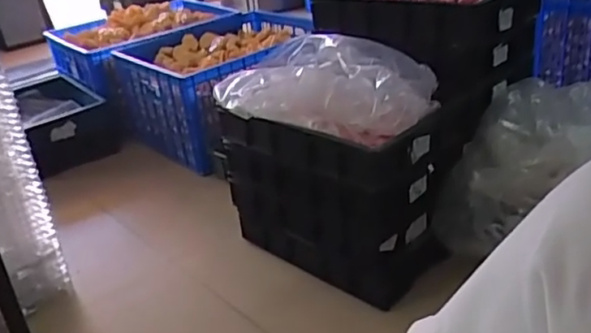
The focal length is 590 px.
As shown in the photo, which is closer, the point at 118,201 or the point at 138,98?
the point at 118,201

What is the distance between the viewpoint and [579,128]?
4.962 ft

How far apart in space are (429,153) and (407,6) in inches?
18.64

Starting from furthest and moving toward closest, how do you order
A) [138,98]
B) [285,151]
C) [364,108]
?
[138,98]
[285,151]
[364,108]

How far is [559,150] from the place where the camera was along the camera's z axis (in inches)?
59.47

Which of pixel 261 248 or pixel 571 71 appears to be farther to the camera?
pixel 571 71

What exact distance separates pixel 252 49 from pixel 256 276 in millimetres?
1407

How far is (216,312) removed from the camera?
1637 mm

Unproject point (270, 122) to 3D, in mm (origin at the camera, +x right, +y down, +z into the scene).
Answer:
(-67, -119, 1582)

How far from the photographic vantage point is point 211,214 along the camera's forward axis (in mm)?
2081

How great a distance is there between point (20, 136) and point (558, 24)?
2.235m

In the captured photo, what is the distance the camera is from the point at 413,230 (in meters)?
1.608

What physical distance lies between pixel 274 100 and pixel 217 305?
1.967 feet

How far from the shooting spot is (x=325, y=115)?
60.94 inches

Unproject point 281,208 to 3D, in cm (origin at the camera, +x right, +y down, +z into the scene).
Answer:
(-3.8, 11.3, 159.4)

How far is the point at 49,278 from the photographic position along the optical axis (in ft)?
5.574

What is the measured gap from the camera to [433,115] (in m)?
1.534

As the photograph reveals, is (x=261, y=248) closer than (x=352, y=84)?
No

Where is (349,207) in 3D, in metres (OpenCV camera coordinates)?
(0.142, 0.108, 1.544)

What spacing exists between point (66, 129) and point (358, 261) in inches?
56.00

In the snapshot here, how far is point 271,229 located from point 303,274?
0.186 metres

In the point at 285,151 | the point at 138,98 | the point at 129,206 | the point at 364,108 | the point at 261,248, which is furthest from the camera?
the point at 138,98

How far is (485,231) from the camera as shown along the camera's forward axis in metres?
1.510
